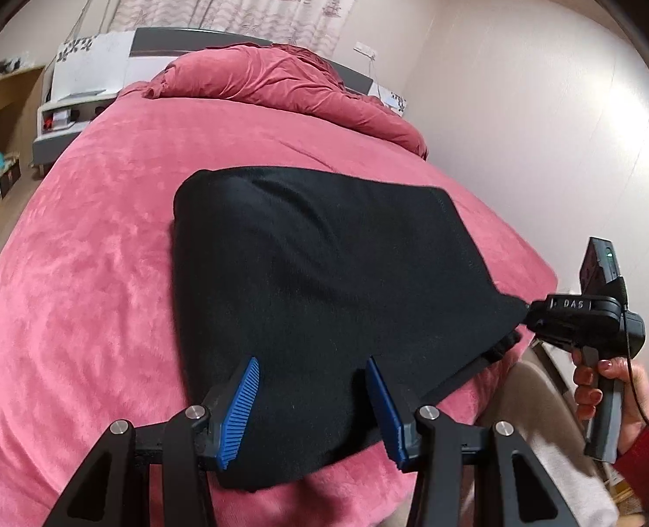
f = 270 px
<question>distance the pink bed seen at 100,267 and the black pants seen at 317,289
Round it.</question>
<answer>approximately 0.19 metres</answer>
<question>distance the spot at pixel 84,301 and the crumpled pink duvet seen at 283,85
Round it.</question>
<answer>approximately 1.19 metres</answer>
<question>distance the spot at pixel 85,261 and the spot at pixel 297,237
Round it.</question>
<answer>approximately 0.20 metres</answer>
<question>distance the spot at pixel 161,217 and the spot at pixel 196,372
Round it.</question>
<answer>approximately 0.20 metres</answer>
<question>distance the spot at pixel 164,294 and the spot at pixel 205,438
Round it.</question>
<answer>approximately 0.15 metres</answer>
